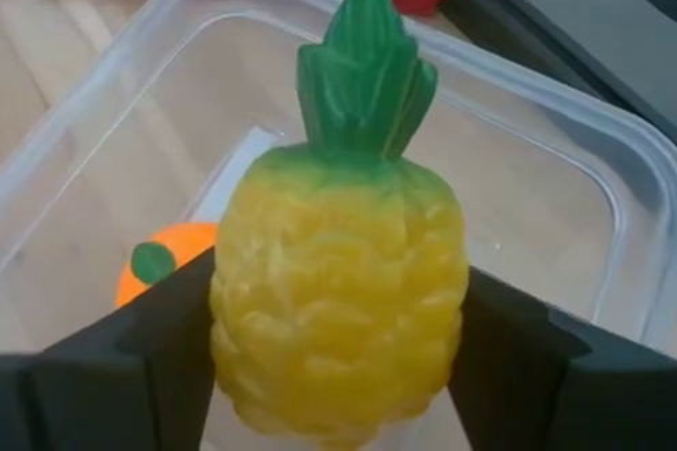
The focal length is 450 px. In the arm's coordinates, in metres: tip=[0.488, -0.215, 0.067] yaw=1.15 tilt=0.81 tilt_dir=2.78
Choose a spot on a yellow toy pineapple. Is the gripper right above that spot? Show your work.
Yellow toy pineapple: pixel (339, 301)
Where the gripper would land: (326, 276)
Gap right in the image ≈ 0.000 m
Gap up in the image ≈ -0.014 m
Image right, in the arm's axes = (cos(yaw), sin(yaw)) = (cos(1.15), sin(1.15)) = (0.408, 0.913)
Image up, in the arm's axes = (-sin(yaw), cos(yaw)) = (-0.913, 0.408)
Move = gap right × image right + gap up × image up = 0.000 × (0.408, 0.913) + (-0.014) × (-0.913, 0.408) = (0.013, -0.006) m
New position = tip + move = (0.488, -0.215) + (0.013, -0.006) = (0.501, -0.221) m
Length of the move = √(0.013² + (-0.006)²) = 0.014 m
Lined up (within 0.02 m)? 0.014 < 0.02, so yes
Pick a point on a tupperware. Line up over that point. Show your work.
Tupperware: pixel (612, 164)
Where the gripper would land: (326, 276)
Gap right in the image ≈ 0.086 m
Gap up in the image ≈ 0.036 m
Image right, in the arm's axes = (cos(yaw), sin(yaw)) = (cos(1.15), sin(1.15)) = (0.408, 0.913)
Image up, in the arm's axes = (-sin(yaw), cos(yaw)) = (-0.913, 0.408)
Move = gap right × image right + gap up × image up = 0.086 × (0.408, 0.913) + 0.036 × (-0.913, 0.408) = (0.002, 0.093) m
New position = tip + move = (0.488, -0.215) + (0.002, 0.093) = (0.490, -0.122) m
Length of the move = √(0.002² + 0.093²) = 0.093 m
Lined up already (within 0.02 m)? 0.093 ≥ 0.02, so no
